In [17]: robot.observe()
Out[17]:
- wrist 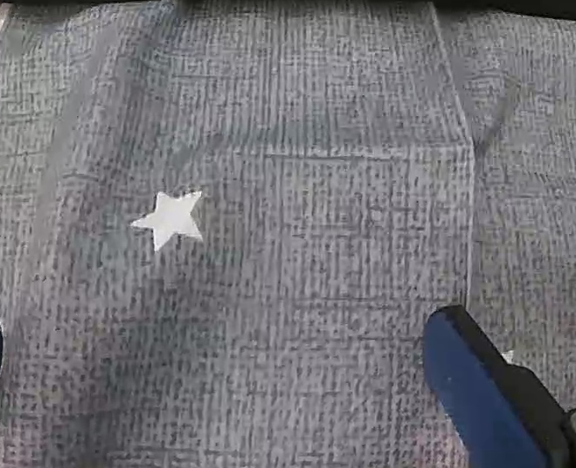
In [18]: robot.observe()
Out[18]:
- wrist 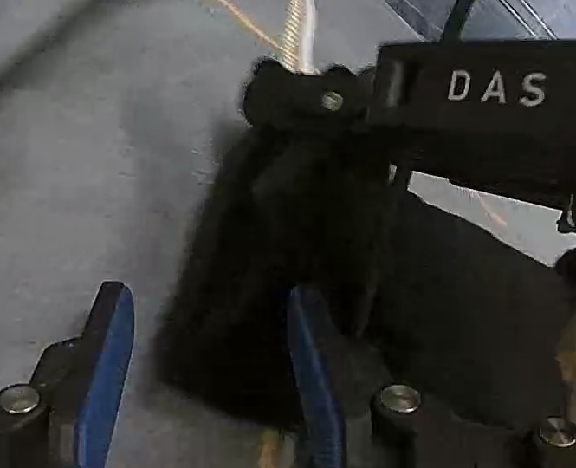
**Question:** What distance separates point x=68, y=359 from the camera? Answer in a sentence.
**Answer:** In this image, the depth of point x=68, y=359 is roughly 8.9 cm.

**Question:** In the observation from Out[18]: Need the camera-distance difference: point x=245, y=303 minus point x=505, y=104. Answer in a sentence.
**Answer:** Relative to point x=505, y=104, point x=245, y=303 is further back by 6.7 cm.

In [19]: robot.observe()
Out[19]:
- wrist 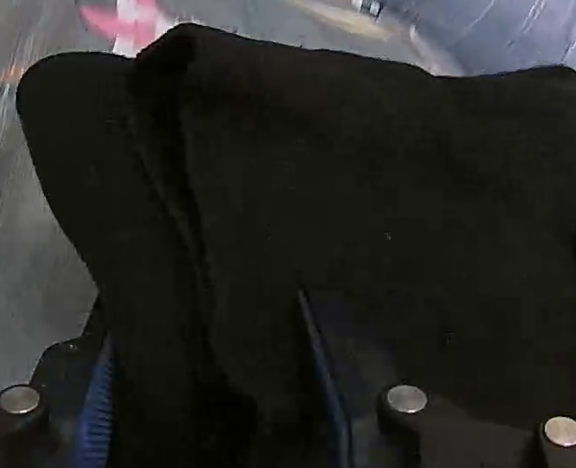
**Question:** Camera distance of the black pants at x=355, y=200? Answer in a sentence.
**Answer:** The black pants at x=355, y=200 are at a depth of 13.2 cm.

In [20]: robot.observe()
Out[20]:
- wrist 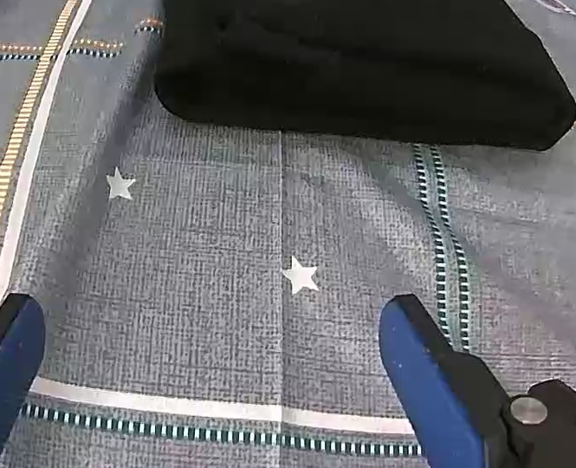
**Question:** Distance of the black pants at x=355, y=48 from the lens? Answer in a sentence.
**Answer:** The distance from the camera to the black pants at x=355, y=48 is 23.1 cm.

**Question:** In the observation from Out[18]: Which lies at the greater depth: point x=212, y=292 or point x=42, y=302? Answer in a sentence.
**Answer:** Comparing how far point x=212, y=292 and point x=42, y=302 are from the camera, the farther is point x=212, y=292.

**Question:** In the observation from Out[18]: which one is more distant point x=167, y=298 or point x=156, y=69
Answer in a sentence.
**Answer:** Looking at point x=167, y=298 and point x=156, y=69, the one further back is point x=156, y=69.

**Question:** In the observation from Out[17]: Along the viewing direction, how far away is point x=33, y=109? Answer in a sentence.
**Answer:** The camera's distance to point x=33, y=109 comes out to 13.6 cm.

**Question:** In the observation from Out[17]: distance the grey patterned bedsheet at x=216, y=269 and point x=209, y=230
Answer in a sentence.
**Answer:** The distance from the grey patterned bedsheet at x=216, y=269 to point x=209, y=230 is 0.9 cm.

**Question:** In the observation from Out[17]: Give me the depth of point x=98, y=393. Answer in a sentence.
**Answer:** In camera coordinates, point x=98, y=393 has a depth of 11.2 cm.

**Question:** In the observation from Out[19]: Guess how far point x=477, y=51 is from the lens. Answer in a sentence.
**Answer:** Point x=477, y=51 appears at a camera distance of 57.8 cm.

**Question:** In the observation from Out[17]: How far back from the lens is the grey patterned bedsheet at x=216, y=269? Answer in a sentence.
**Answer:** The scene depth at the grey patterned bedsheet at x=216, y=269 is 12.5 cm.

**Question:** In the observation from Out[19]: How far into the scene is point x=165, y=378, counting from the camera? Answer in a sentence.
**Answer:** Point x=165, y=378 sits 9.7 cm from the camera.

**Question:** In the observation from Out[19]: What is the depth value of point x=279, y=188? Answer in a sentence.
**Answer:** Relative to the camera, point x=279, y=188 sits at a depth of 12.2 cm.

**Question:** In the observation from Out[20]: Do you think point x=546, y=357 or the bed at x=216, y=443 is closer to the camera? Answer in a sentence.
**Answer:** The nearer to the camera, of point x=546, y=357 and the bed at x=216, y=443, is the bed at x=216, y=443.

